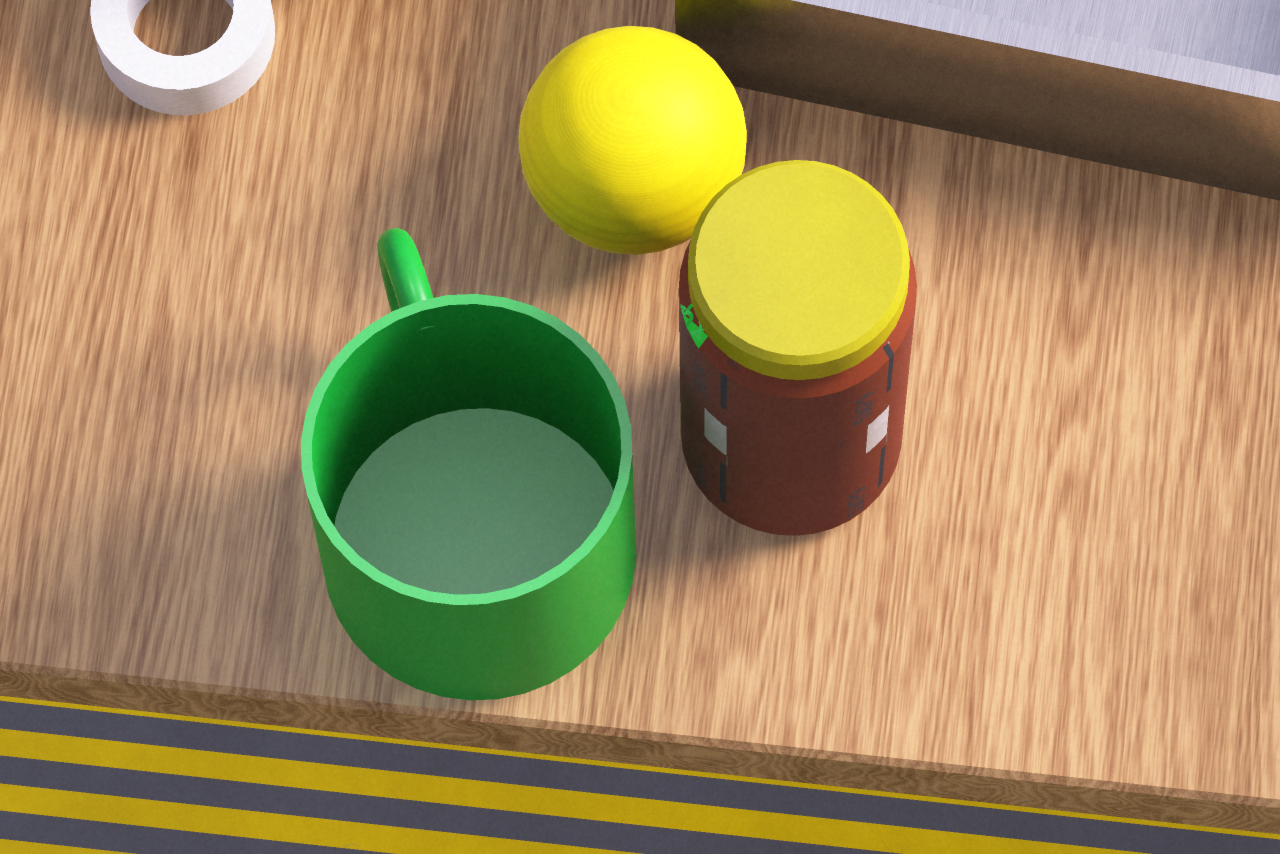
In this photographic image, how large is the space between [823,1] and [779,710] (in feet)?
0.670

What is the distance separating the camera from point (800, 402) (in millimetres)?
1407

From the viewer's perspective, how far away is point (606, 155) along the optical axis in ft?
4.895

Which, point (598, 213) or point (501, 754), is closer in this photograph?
point (598, 213)

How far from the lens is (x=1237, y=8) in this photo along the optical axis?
5.150 ft

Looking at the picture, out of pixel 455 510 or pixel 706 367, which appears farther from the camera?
pixel 455 510

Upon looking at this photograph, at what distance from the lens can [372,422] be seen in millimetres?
1502

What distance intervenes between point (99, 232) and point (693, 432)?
0.200 meters

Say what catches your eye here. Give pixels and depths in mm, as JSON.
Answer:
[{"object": "jar", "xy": [795, 347], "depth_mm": 1388}, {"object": "mug", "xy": [470, 489], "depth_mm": 1518}]

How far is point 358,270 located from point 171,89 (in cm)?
7.7

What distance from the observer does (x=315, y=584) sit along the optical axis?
4.962 ft

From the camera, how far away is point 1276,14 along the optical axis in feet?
5.147

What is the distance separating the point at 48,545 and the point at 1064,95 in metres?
0.323

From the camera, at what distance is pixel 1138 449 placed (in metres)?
1.524

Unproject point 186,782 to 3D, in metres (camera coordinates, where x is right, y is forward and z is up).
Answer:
(-0.210, 2.416, -0.165)

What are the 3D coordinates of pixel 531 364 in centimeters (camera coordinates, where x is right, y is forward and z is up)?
(-3.1, 148.4, 1.8)

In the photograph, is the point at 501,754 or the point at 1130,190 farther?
the point at 501,754

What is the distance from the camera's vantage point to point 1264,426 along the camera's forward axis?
1526 mm
